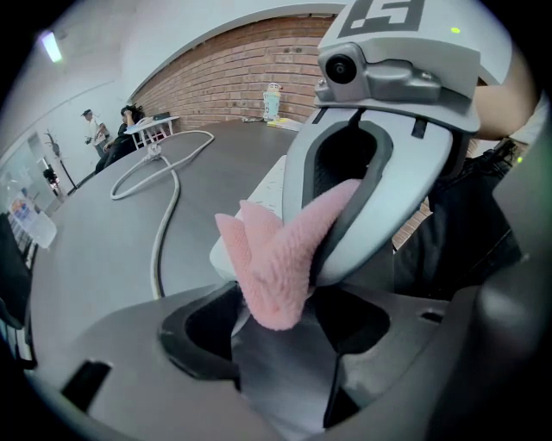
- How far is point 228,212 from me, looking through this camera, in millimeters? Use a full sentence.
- Point 228,212 has a depth from the camera of 163mm.
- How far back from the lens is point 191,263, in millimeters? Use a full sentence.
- The camera sees point 191,263 at a depth of 113mm.
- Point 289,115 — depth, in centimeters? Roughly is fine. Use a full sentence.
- Point 289,115 is at a depth of 69cm.
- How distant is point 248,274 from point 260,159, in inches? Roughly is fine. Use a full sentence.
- Measured in 3D, the distance from point 260,159 to point 248,274 is 10in.
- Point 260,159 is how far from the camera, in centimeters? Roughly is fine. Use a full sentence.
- Along the camera's viewing axis, point 260,159 is 28cm out.
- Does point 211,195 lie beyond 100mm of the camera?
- Yes
